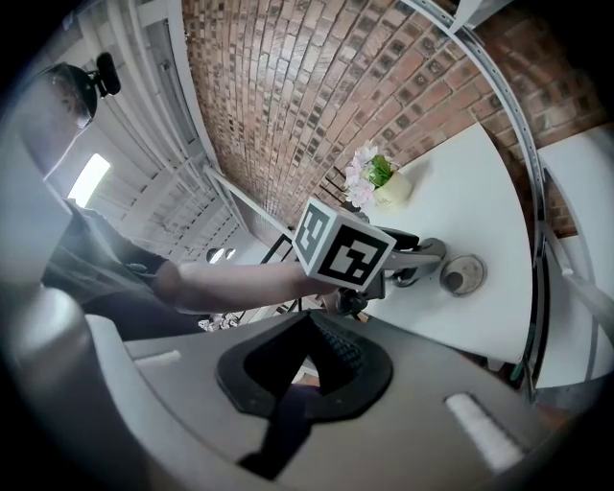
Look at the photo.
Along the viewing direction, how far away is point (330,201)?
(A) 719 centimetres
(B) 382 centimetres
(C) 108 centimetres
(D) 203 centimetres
(C)
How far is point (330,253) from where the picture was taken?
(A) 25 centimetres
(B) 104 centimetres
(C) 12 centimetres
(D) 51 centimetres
(C)
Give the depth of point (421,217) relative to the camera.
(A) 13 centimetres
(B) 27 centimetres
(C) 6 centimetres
(B)
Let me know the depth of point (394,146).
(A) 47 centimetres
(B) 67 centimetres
(A)
